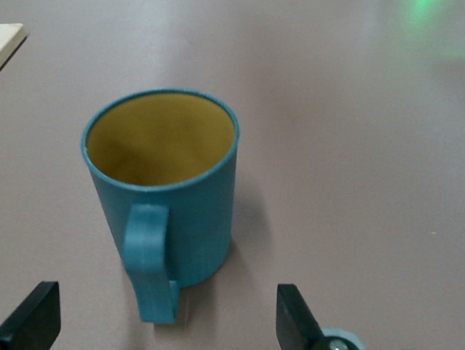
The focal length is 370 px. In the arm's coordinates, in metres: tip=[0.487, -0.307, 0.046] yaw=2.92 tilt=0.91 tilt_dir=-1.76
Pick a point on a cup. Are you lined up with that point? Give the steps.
Cup: pixel (166, 194)
Going straight down, the gripper lands at: (169, 289)
Offset right in the picture ≈ 0.001 m
Offset up in the picture ≈ 0.028 m
Picture right, in the arm's axes = (cos(yaw), sin(yaw)) = (cos(2.92), sin(2.92)) = (-0.976, 0.220)
Picture up, in the arm's axes = (-sin(yaw), cos(yaw)) = (-0.220, -0.976)
Move = offset right × picture right + offset up × picture up = 0.001 × (-0.976, 0.220) + 0.028 × (-0.220, -0.976) = (-0.007, -0.027) m
Goal = tip + move = (0.487, -0.307) + (-0.007, -0.027) = (0.480, -0.334) m
Length of the move = √((-0.007)² + (-0.027)²) = 0.028 m
Lined up (within 0.02 m)? 0.028 ≥ 0.02, so no
